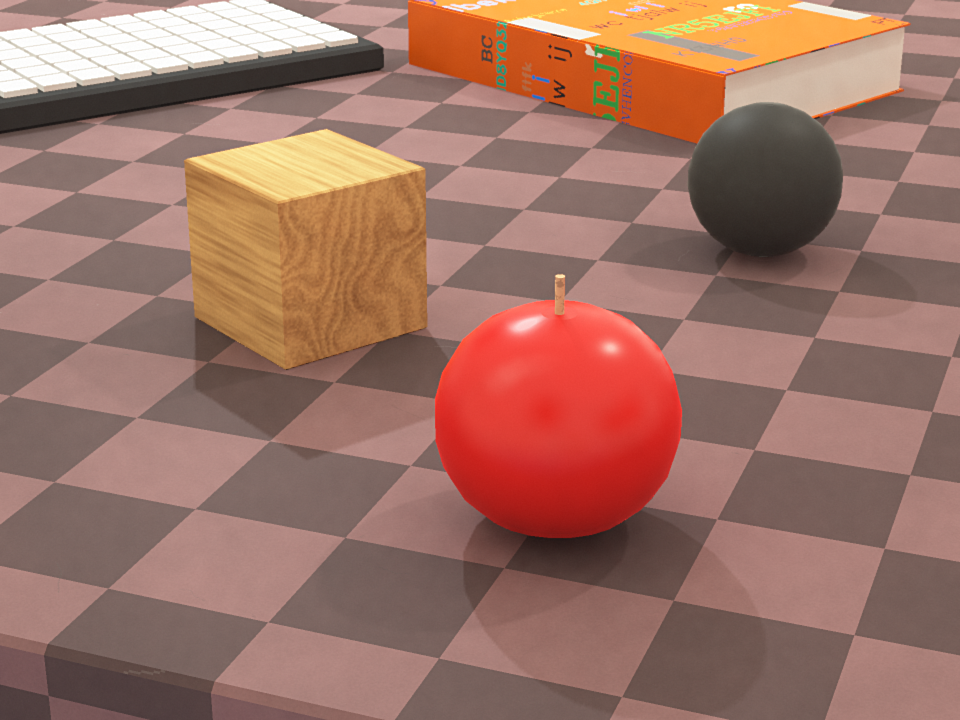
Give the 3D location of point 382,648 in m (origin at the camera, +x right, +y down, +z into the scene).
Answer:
(-0.023, 0.069, 0.430)

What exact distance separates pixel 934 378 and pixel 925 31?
48.0 cm

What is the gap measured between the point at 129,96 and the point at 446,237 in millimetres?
230

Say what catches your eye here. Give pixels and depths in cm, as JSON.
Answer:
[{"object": "block", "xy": [307, 245], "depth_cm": 56.8}, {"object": "ball", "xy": [765, 179], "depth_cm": 63.9}]

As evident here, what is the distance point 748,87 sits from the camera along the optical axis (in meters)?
0.804

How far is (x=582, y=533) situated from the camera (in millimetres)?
465

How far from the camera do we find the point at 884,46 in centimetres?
86.9

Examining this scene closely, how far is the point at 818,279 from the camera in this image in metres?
0.653

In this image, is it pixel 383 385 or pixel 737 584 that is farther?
pixel 383 385

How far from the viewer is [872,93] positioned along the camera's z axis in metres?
0.873

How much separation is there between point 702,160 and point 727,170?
13mm

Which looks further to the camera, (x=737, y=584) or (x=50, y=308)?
(x=50, y=308)

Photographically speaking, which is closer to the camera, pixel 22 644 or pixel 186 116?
pixel 22 644

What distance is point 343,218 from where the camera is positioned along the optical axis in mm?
573

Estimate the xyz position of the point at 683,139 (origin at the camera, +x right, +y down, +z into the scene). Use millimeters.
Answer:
(91, -99, 812)

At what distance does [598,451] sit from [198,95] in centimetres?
47.7

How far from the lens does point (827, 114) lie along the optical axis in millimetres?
849

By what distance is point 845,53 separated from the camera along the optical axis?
2.781 feet
